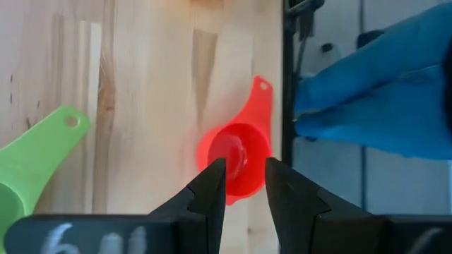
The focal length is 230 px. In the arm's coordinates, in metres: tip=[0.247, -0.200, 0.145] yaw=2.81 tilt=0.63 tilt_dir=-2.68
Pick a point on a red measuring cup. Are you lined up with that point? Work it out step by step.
Red measuring cup: pixel (237, 141)
Where the gripper would land if lowered vertically: (171, 157)
Error right in the picture ~ 0.072 m
Error up in the picture ~ 0.017 m
Picture right, in the arm's axes = (cos(yaw), sin(yaw)) = (cos(2.81), sin(2.81)) = (-0.946, 0.326)
Picture up, in the arm's axes = (-sin(yaw), cos(yaw)) = (-0.326, -0.946)
Move = error right * picture right + error up * picture up = 0.072 * (-0.946, 0.326) + 0.017 * (-0.326, -0.946) = (-0.074, 0.007) m
Target = tip + move = (0.247, -0.200) + (-0.074, 0.007) = (0.173, -0.193) m
Length of the move = sqrt((-0.074)**2 + 0.007**2) = 0.074 m
Lined up (within 0.02 m)? 0.074 >= 0.02, so no
